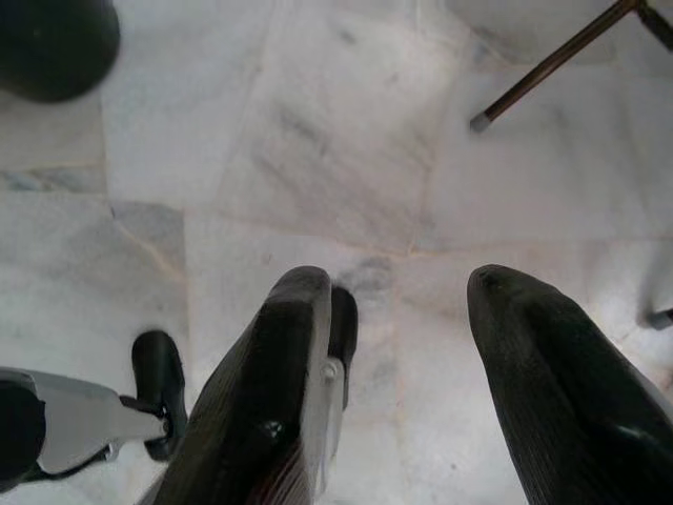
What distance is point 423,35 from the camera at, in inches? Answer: about 28.4 in
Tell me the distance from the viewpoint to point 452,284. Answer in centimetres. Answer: about 69.3 cm
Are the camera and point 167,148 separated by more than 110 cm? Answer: no
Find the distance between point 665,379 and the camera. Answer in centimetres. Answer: about 70.7 cm
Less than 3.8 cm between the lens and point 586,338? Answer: no
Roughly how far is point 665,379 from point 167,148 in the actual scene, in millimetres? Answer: about 910 mm
